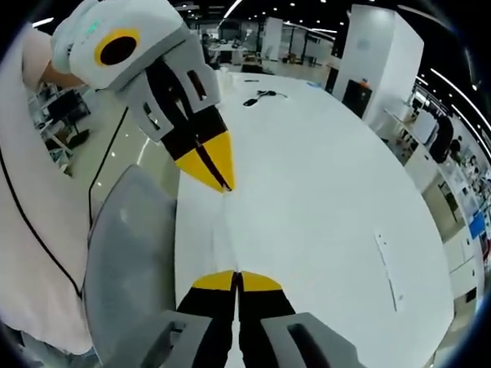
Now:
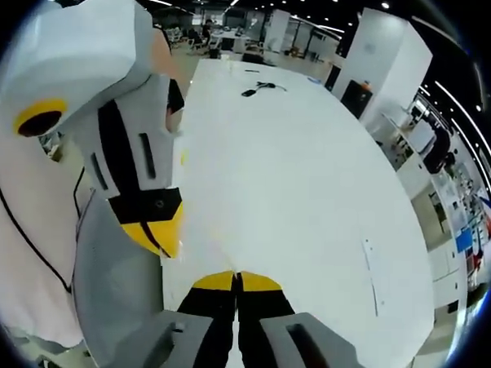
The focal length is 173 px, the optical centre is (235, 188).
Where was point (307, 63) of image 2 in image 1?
[306, 68]
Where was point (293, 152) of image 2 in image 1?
[298, 157]
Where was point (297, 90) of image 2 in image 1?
[297, 96]
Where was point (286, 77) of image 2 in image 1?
[286, 83]
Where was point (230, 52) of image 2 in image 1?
[229, 65]
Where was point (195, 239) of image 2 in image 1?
[206, 248]
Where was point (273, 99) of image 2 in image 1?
[275, 107]
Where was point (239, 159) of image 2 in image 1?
[245, 167]
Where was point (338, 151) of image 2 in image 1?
[343, 151]
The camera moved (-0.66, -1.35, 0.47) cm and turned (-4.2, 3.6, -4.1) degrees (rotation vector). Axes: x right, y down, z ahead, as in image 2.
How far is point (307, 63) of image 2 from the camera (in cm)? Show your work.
In image 1: (306, 68)
Lens distortion: too large to triangulate
Depth ≈ 432.0 cm
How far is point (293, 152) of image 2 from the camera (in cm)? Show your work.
In image 1: (298, 157)
Lens distortion: small
Corrected for the turn = (298, 157) rotated by (4.2, -3.6, 4.1) degrees = (289, 149)
Shift in x = 289 - 293 = -4 px, too small to triangulate
Depth ≈ 59.1 cm
